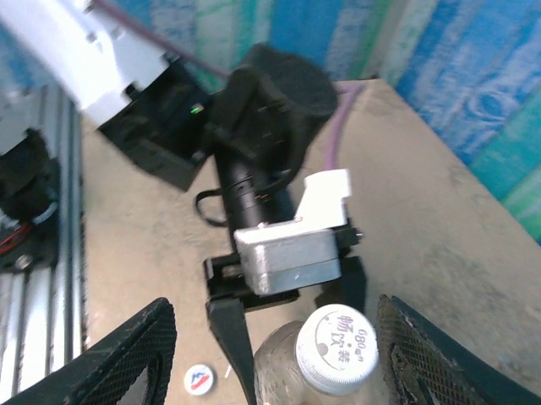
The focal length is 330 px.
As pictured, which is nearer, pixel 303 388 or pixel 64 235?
pixel 303 388

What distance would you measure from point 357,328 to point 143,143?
193 mm

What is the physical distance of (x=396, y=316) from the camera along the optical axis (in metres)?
0.079

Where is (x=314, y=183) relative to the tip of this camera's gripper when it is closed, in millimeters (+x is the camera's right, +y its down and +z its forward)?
(21, -41, 76)

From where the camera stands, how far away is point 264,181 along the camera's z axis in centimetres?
23.3

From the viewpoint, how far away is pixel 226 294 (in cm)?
20.7

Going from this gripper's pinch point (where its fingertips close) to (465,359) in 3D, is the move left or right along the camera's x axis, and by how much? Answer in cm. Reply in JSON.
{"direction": "right", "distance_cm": 3.4}

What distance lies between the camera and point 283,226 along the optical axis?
0.532 ft

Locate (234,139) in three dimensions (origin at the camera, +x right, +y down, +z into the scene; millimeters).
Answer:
(-24, -41, 224)

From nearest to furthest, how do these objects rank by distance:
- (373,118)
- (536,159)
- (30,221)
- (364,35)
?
1. (30,221)
2. (536,159)
3. (373,118)
4. (364,35)

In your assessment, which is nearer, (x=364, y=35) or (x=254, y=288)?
(x=254, y=288)

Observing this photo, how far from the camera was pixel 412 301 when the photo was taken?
47.0cm

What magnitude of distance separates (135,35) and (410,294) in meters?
0.460

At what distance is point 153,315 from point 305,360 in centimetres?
6.8

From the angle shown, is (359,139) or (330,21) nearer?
(359,139)

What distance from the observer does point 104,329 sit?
39.4 centimetres

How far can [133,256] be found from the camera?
45.7cm

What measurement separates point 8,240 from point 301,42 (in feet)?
2.241

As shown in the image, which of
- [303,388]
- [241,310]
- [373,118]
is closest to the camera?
[303,388]

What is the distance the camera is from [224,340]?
192 millimetres

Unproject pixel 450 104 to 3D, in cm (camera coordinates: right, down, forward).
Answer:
(38.8, -20.7, 70.6)

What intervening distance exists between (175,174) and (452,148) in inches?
26.37

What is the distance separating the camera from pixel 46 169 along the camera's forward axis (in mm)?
518

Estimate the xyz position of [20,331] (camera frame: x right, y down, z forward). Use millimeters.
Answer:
(-292, 153, 383)

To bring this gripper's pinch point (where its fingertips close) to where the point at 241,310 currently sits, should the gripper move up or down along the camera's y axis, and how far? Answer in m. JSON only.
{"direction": "down", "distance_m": 0.033}

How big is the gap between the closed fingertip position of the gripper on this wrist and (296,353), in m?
0.044

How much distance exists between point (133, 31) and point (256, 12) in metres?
0.529
